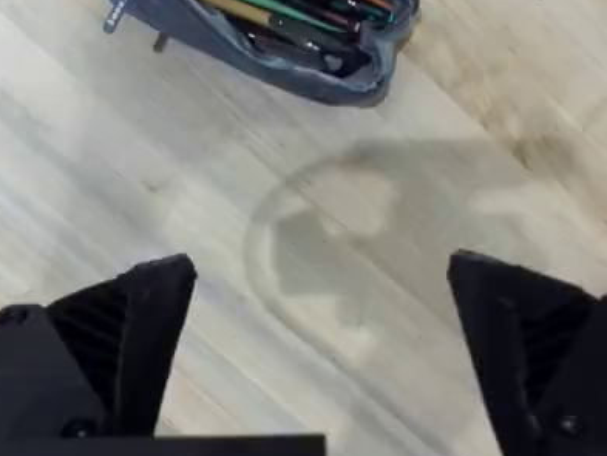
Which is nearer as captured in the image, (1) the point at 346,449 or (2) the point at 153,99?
(2) the point at 153,99

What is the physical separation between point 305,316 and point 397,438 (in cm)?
13.5

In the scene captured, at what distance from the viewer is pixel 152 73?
0.448 metres

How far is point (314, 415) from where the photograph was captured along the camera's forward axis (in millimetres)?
486

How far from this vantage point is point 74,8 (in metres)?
0.443

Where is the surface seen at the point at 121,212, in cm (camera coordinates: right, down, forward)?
(-14.9, -1.3, 46.7)

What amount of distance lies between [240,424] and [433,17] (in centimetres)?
37.0

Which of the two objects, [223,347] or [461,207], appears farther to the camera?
[223,347]

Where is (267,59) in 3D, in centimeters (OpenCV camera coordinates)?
(-2.2, -10.6, 35.7)

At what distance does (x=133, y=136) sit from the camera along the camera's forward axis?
0.456 metres

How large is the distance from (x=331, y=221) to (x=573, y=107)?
20.8cm

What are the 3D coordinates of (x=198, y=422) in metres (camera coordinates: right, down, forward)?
(-0.091, 0.170, 0.494)

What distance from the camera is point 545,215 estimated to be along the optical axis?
0.447 m

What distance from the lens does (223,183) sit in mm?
458

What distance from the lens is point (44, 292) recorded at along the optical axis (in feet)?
1.585

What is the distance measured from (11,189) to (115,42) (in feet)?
0.486

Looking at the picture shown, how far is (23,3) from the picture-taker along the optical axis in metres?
0.445

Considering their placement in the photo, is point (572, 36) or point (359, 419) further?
point (359, 419)

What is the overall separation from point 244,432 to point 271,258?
0.156 m

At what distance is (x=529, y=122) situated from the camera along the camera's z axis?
1.430 ft

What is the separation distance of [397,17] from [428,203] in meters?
0.143
